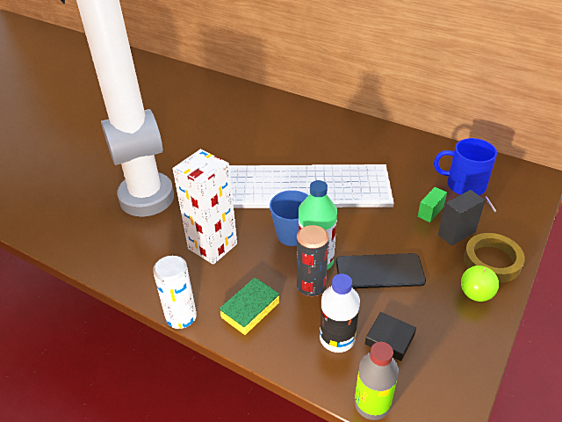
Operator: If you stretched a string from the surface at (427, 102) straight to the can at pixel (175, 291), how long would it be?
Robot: 77.3 cm
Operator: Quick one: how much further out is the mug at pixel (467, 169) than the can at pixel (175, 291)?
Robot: 26.2 cm
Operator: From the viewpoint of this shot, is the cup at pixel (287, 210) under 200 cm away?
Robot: yes
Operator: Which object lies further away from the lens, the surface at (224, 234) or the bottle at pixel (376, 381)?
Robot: the surface at (224, 234)
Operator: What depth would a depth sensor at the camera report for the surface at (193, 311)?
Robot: 95.1 cm
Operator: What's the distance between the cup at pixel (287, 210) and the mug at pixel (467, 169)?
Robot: 38.1 cm
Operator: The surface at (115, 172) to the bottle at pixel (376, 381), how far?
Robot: 78.8 cm
